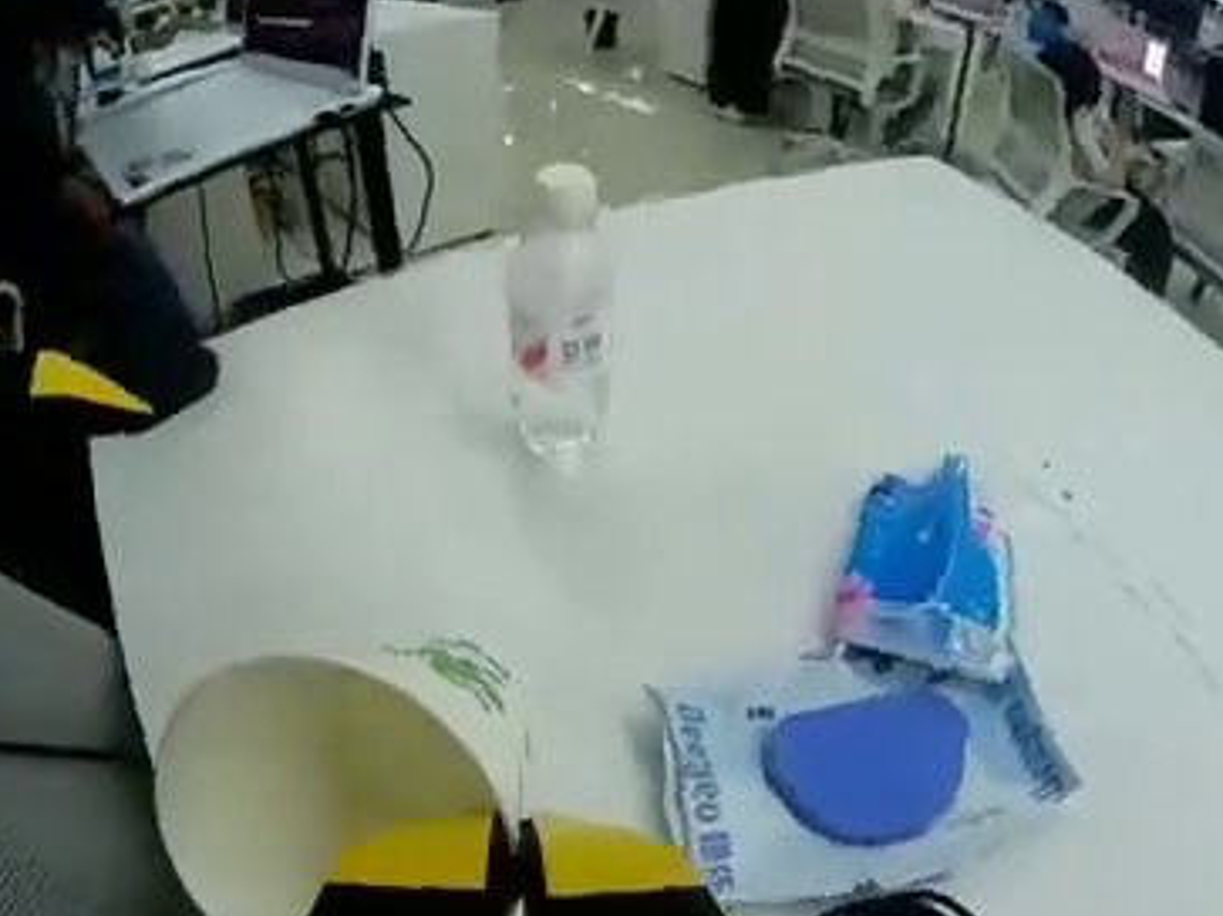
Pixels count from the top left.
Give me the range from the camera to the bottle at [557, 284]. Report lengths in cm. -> Roughly 35.5 cm.
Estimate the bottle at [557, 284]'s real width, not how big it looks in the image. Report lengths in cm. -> Somewhere near 5.4 cm.
